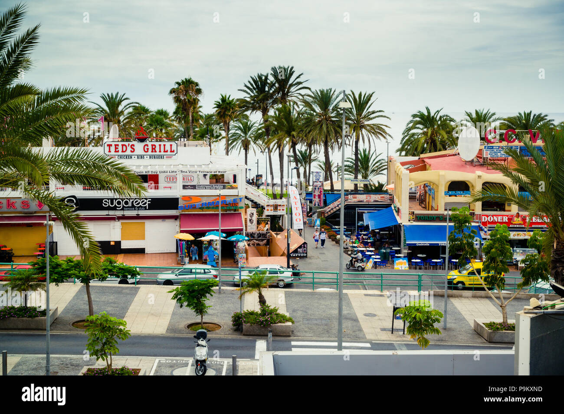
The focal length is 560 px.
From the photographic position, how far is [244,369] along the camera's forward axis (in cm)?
2094

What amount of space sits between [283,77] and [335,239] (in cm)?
2399

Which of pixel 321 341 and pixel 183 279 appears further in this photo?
pixel 183 279

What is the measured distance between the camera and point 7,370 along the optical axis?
63.1 ft

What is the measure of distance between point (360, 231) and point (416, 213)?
11.9 meters

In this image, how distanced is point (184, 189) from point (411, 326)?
81.7ft

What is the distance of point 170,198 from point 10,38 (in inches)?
1145

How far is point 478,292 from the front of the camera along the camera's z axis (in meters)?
32.6

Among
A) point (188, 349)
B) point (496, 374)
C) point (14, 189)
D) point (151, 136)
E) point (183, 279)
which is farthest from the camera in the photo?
point (151, 136)

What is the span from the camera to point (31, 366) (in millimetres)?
20422

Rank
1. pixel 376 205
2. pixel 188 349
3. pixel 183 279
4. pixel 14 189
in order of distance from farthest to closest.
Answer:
pixel 376 205
pixel 183 279
pixel 188 349
pixel 14 189

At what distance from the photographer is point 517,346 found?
25.1ft

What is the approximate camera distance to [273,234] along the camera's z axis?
153ft

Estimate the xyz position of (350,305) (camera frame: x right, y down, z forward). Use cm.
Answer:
(375, 539, 3064)

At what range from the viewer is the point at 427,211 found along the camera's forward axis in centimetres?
4312

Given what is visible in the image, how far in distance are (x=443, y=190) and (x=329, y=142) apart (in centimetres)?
2292

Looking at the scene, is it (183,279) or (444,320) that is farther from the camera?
(183,279)

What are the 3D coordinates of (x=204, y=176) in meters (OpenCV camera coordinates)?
(-6.84, -2.69, 49.06)

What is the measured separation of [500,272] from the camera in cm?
2561

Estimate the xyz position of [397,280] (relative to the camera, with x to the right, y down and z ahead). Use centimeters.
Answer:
(668, 425, 3228)

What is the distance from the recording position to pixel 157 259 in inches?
1642

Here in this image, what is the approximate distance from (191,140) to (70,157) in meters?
54.4
